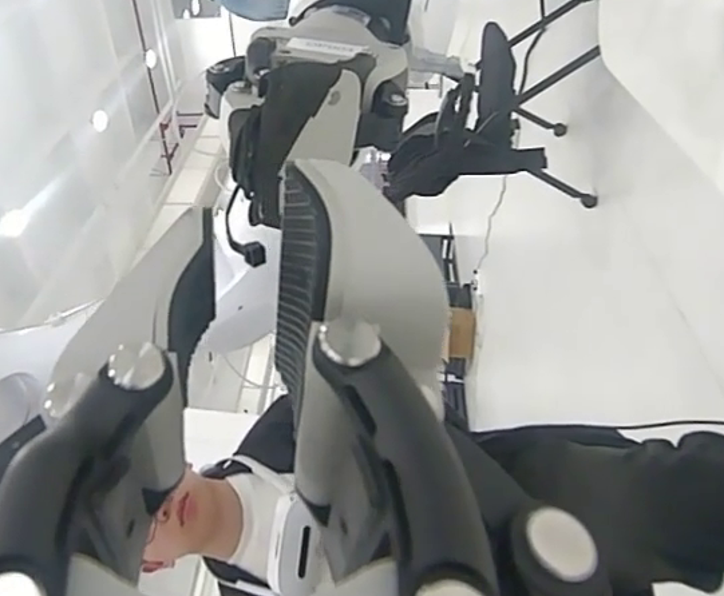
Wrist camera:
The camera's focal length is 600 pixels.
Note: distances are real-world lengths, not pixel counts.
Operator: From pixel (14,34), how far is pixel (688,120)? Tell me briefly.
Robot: Around 5.06 metres, point to point.
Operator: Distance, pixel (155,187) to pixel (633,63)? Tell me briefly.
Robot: Looks like 6.28 metres.
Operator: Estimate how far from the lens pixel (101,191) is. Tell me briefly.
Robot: Looks like 5.20 metres.
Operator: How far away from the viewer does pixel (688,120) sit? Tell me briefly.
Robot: 0.32 metres or so.
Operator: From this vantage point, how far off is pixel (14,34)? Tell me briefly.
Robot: Estimated at 3.97 metres.
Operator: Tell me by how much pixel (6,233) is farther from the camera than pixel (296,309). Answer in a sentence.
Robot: Depth difference is 4.05 metres.
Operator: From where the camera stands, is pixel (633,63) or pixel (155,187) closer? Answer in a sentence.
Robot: The nearer one is pixel (633,63).
